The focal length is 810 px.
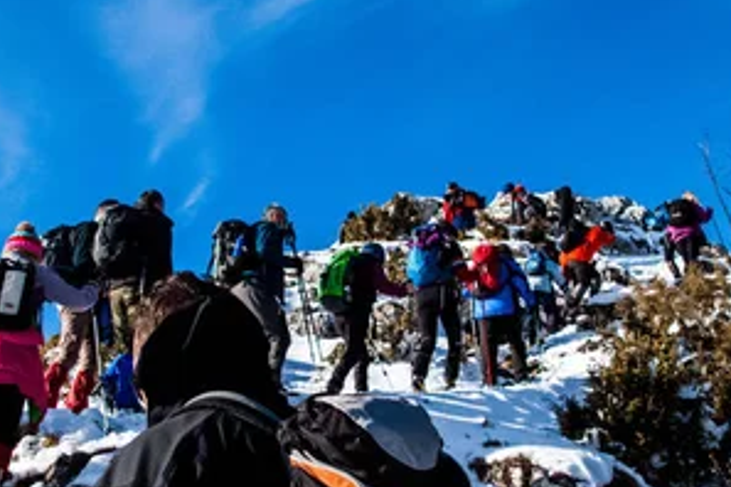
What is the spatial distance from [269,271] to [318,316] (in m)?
7.88

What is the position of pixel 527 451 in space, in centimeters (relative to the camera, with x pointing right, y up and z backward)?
(171, -219, -835)

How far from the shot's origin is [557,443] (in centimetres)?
891

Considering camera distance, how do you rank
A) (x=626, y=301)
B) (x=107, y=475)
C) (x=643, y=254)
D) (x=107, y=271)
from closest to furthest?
(x=107, y=475)
(x=107, y=271)
(x=626, y=301)
(x=643, y=254)

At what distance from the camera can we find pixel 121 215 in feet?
29.2

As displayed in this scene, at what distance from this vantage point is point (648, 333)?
1103 centimetres

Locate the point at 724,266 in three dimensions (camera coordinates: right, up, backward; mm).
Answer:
(6485, -422, -14088)

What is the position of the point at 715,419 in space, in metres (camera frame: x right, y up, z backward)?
(4.50, -2.27, -10.01)

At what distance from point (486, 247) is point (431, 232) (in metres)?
0.81

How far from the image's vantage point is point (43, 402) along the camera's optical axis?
19.2 ft

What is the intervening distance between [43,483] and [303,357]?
845cm

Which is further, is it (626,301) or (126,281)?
(626,301)

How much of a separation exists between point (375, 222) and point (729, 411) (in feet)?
46.4

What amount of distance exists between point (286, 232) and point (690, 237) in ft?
27.2

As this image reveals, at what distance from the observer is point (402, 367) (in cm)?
1336

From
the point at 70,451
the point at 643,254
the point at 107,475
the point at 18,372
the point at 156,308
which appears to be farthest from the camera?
the point at 643,254

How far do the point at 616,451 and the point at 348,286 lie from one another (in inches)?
148

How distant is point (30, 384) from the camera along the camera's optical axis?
5.79m

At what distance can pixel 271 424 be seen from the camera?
197cm

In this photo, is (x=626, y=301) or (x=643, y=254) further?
(x=643, y=254)

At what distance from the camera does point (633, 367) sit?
32.1ft

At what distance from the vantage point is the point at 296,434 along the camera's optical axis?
5.97ft

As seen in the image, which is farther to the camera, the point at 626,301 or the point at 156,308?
the point at 626,301
